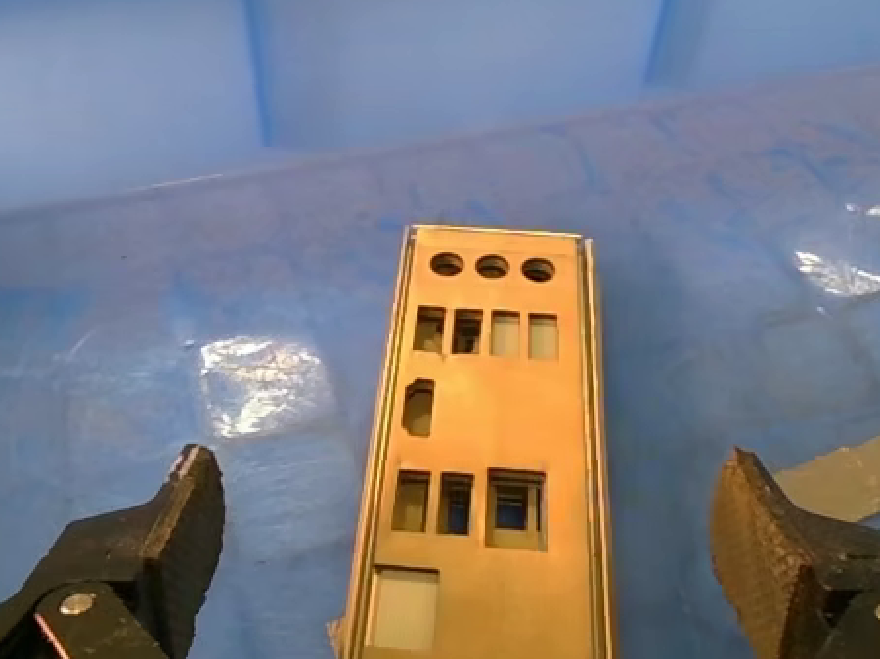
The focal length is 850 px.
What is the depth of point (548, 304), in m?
0.20
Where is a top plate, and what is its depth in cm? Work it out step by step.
Location: (487, 607)
Edges: (358, 529), (607, 531)
Size in pixels = √((607 - 358)² + (531 - 529)²) = 249 px
Physical size ≈ 4.8 cm
Depth = focal length × physical size / size in pixels = 850 × 4.8 / 249 = 16.4 cm
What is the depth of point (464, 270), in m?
0.21
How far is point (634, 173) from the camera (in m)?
0.26
